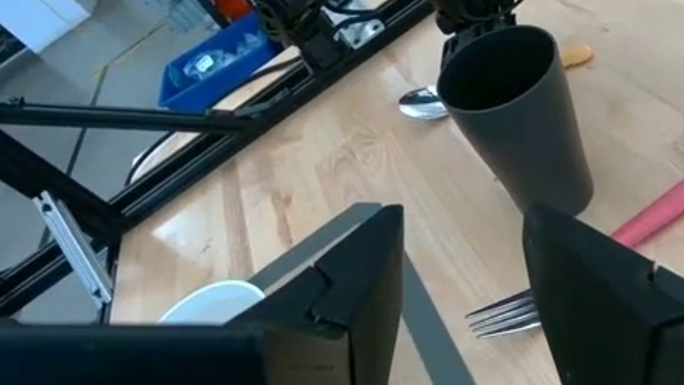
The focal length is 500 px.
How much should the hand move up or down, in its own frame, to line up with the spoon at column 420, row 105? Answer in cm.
9.3 centimetres down
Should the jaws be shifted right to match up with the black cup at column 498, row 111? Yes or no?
yes
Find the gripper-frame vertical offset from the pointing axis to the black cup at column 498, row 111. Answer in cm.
3.0 centimetres down
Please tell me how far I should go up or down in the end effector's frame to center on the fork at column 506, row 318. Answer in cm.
17.0 centimetres down
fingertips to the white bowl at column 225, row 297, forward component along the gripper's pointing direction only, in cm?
21.3 centimetres
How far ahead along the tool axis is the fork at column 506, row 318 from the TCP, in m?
0.169 metres
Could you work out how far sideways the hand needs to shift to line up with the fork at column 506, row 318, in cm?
5.0 centimetres right
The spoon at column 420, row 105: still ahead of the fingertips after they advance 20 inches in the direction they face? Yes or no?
no
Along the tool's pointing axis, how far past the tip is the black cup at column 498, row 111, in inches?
6.8 inches
